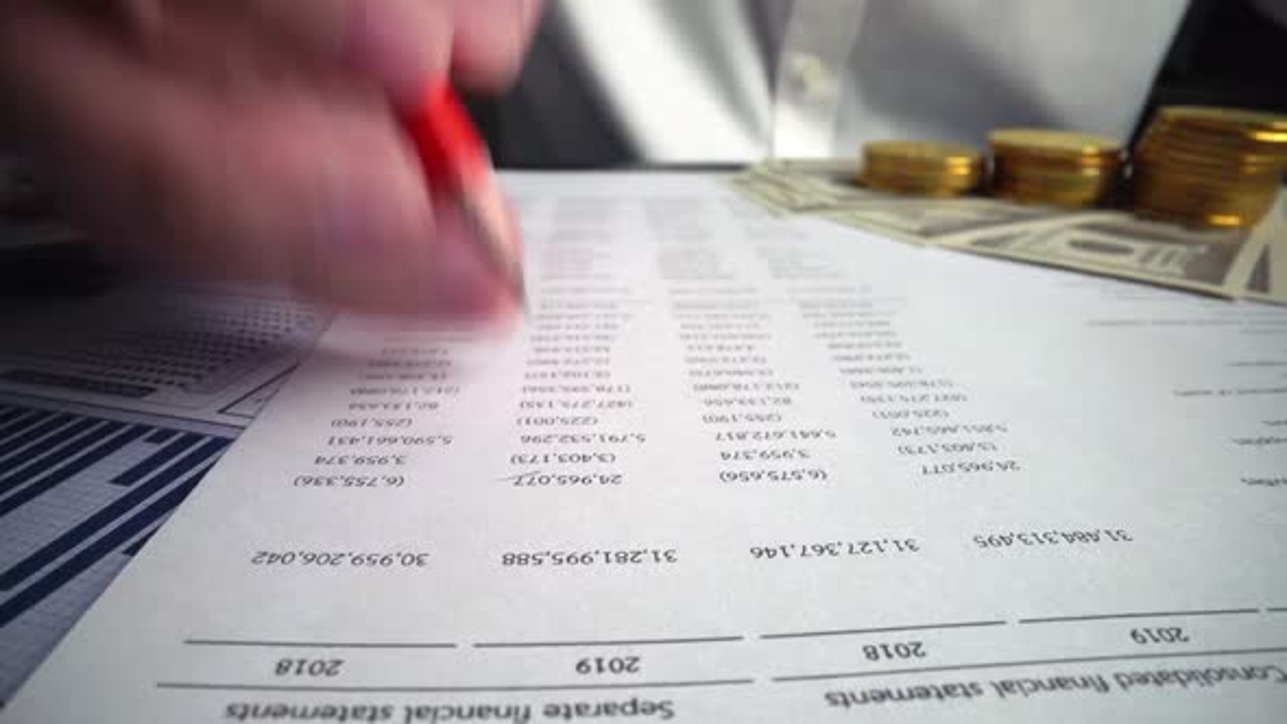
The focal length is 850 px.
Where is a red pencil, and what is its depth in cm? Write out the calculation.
Position in the image: (465, 177)
Opposite edges: (426, 90), (524, 306)
Span in pixels = sqrt((524 - 426)**2 + (306 - 90)**2) = 237 px
Physical span ~ 5.0 cm
Distance from the camera = focal length * physical span / span in pixels = 850 * 5.0 / 237 = 17.9 cm
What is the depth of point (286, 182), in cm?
16.7
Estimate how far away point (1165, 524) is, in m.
0.157
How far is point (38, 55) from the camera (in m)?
0.153
